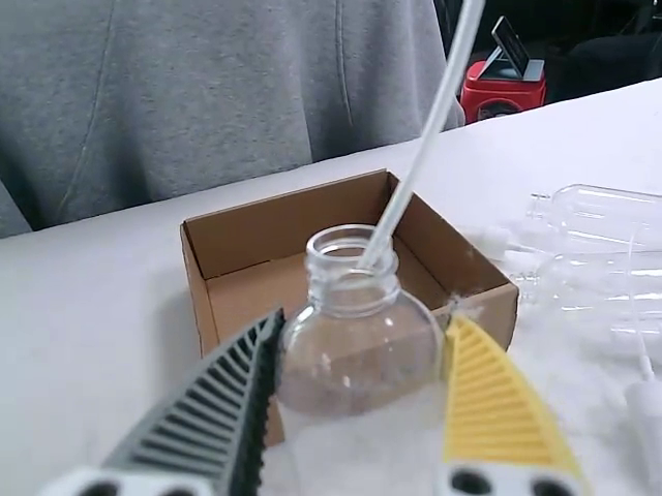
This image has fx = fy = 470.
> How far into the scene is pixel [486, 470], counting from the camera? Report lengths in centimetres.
7.3
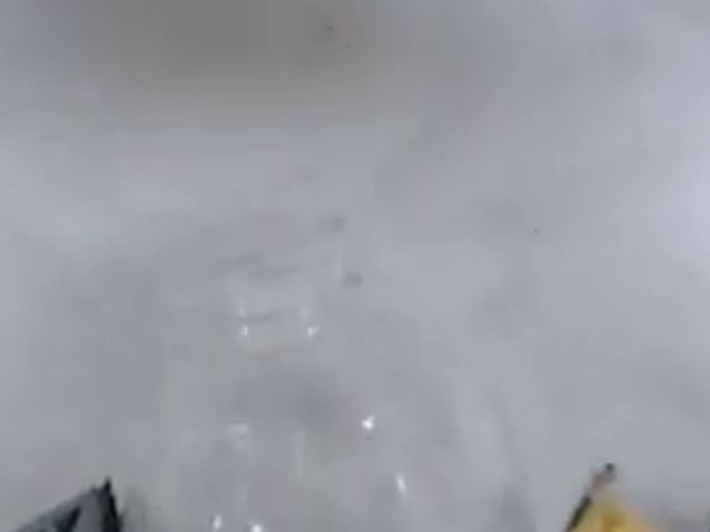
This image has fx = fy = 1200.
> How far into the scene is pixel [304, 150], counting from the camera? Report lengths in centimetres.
14.8
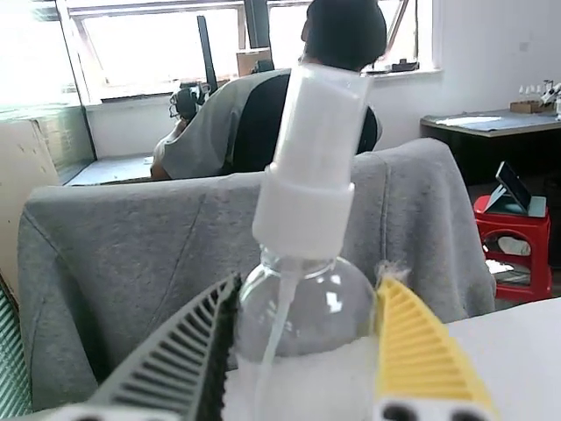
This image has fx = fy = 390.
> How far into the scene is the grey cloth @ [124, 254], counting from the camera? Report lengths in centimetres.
36.4
